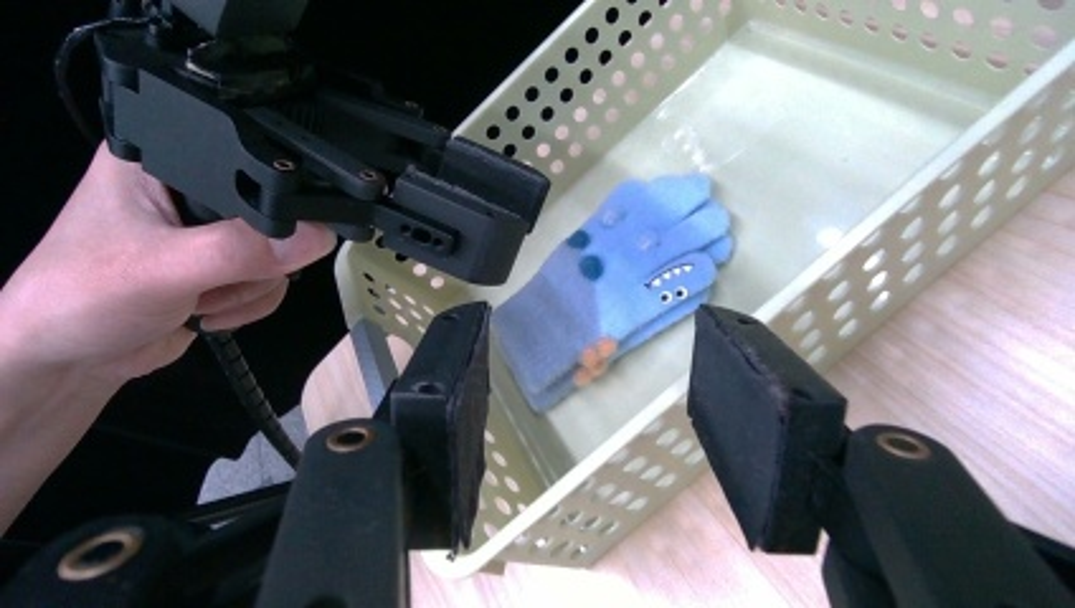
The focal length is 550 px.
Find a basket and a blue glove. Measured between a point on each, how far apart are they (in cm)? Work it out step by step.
Basket: at (870, 115), depth ≈ 26.2 cm
Blue glove: at (624, 277), depth ≈ 27.2 cm
Gap across the image ≈ 14.0 cm
Depth gap = 27.2 - 26.2 = 1.0 cm
Straight-line distance = sqrt(gap across the image^2 + depth gap^2) = sqrt(14.0^2 + 1.0^2) = 14.0 cm
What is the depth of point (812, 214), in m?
0.26
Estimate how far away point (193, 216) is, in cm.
19.4
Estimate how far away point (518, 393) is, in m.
0.30
